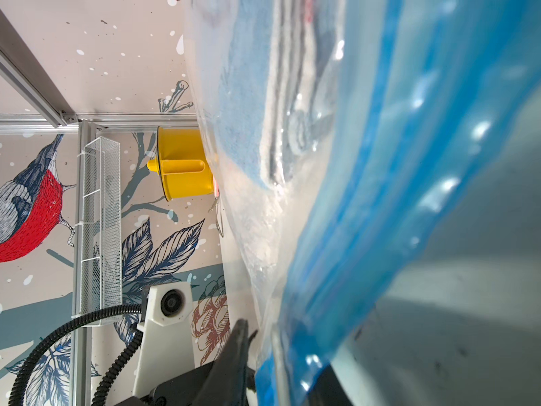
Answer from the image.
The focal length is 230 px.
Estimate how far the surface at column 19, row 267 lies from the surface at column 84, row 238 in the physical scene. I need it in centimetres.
The surface at column 84, row 238 and the surface at column 19, row 267 are 18.6 centimeters apart.

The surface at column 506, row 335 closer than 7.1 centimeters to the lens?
yes

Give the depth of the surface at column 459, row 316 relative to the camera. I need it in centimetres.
The range from the camera to the surface at column 459, row 316 is 5.3 centimeters.

